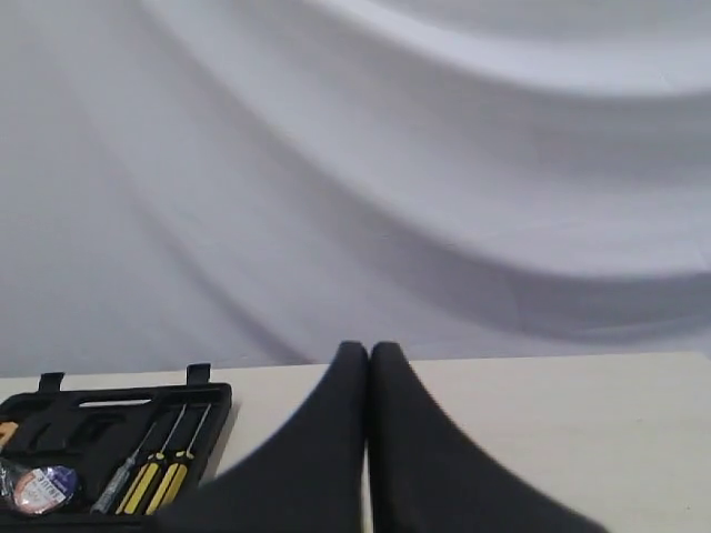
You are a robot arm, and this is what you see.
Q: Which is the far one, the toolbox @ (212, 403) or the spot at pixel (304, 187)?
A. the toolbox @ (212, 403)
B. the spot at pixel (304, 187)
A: B
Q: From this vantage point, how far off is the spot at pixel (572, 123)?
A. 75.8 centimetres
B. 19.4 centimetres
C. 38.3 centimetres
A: A
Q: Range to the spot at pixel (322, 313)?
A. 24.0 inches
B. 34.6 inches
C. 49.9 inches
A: B
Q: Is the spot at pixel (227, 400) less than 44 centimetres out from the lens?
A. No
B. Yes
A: A
